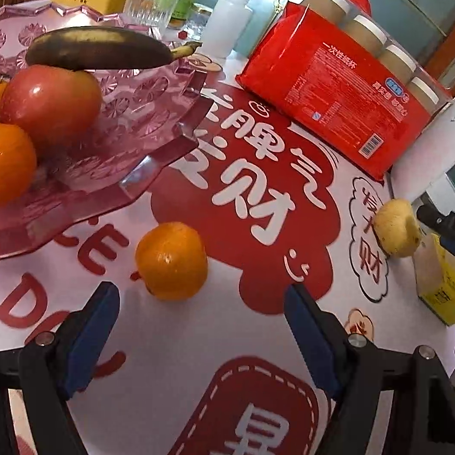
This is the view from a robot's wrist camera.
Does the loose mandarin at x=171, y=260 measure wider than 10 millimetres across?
Yes
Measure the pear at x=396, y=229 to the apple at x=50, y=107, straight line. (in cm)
33.5 centimetres
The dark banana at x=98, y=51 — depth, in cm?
12.1 centimetres
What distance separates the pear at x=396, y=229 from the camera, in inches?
9.4 inches
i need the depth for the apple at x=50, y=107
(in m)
0.115 metres
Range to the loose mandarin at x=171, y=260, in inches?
4.8 inches
